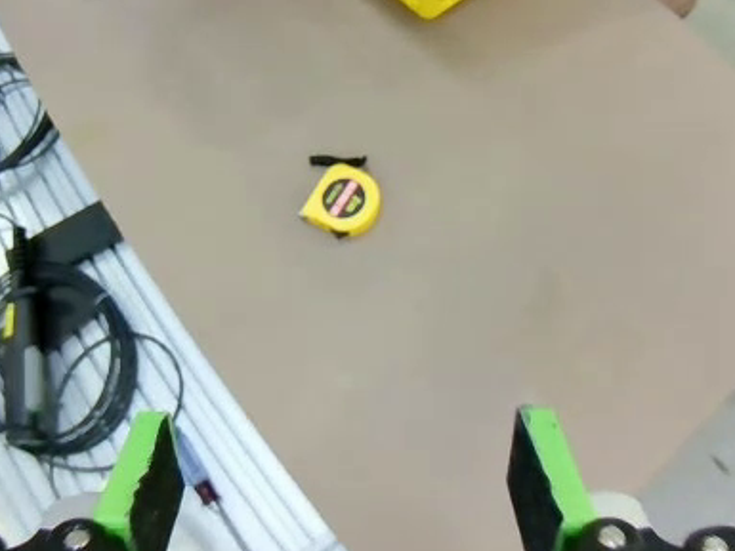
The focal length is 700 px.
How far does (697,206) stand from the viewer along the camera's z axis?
0.570 meters

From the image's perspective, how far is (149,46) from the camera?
2.468ft

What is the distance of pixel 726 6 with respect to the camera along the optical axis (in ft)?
5.291

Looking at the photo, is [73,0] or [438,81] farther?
[73,0]

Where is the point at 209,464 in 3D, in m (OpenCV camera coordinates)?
(-0.171, 0.209, 0.733)

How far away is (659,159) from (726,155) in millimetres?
66

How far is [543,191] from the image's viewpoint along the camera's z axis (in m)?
0.605

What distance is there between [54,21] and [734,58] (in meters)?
1.576

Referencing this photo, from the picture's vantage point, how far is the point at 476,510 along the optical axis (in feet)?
1.746

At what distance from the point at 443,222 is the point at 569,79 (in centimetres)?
19.1

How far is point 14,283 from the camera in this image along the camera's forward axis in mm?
780

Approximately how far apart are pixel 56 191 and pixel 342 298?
1.629 feet

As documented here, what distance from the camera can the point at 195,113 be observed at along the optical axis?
0.707m

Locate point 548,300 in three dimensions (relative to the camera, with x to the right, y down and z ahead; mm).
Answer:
(153, 22, 574)

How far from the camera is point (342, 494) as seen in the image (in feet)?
1.827

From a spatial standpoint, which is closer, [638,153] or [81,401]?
[638,153]

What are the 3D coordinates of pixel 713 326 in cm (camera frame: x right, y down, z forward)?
(29.0, 4.7, 53.7)

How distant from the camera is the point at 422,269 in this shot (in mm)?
605

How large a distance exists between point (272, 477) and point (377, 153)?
0.356 meters

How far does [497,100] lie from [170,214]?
33.9 centimetres
